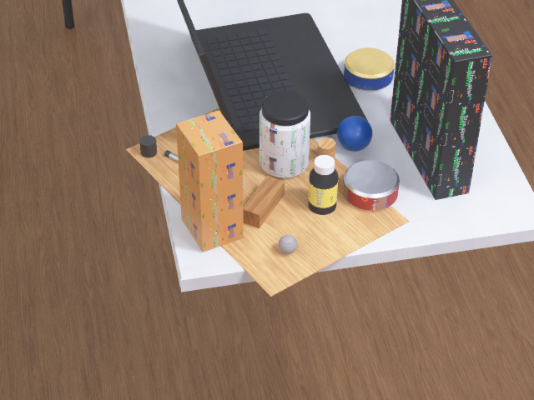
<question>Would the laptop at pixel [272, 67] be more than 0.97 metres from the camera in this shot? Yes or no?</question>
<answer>Yes.</answer>
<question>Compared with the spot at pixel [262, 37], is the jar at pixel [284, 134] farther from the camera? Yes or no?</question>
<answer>No.</answer>
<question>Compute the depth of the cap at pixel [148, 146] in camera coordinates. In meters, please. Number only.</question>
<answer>1.90</answer>
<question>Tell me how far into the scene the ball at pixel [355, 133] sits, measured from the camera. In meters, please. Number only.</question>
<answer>1.90</answer>
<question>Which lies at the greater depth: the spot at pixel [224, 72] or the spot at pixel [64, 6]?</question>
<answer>spot at pixel [64, 6]</answer>
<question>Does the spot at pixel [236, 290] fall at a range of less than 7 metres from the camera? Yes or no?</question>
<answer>Yes.</answer>
